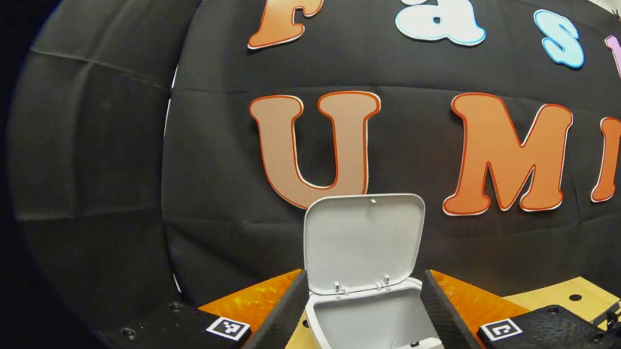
the surface at (427, 298)/the surface at (430, 262) farther from lens	the surface at (430, 262)
closer one (the surface at (496, 258), the surface at (490, 59))	the surface at (490, 59)
nearest pick (the surface at (262, 240), the surface at (433, 138))	the surface at (433, 138)
viewer distance to the surface at (325, 27)	54 cm
spatial distance the surface at (430, 262) to the surface at (262, 240)	47 cm
measured distance the surface at (496, 258) to the surface at (325, 27)	88 cm
Euclidean distance the surface at (490, 59) to the surface at (433, 138)	29 cm
